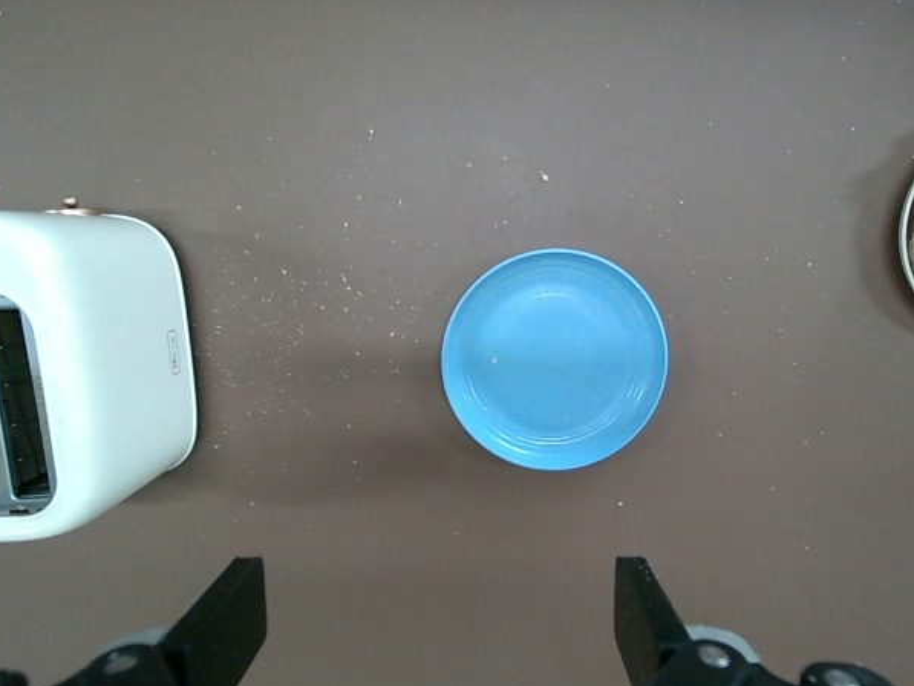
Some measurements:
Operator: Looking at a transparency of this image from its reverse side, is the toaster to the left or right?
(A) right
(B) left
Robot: (A)
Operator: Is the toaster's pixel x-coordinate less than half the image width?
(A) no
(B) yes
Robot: (B)
